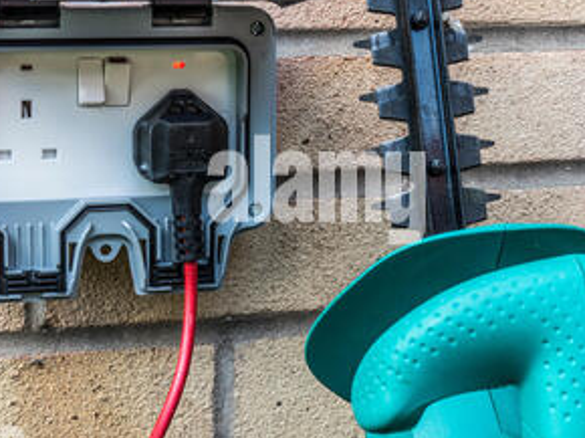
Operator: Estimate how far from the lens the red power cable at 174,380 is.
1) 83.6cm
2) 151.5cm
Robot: 1) 83.6cm
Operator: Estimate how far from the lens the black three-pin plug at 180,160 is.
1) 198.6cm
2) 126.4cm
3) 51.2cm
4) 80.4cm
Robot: 4) 80.4cm
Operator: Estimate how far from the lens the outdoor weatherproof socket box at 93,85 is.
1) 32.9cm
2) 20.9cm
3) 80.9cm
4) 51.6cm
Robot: 3) 80.9cm
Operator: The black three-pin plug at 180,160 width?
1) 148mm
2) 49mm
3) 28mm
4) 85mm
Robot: 2) 49mm
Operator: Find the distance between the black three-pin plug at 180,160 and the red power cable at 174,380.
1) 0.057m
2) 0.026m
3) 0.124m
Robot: 3) 0.124m
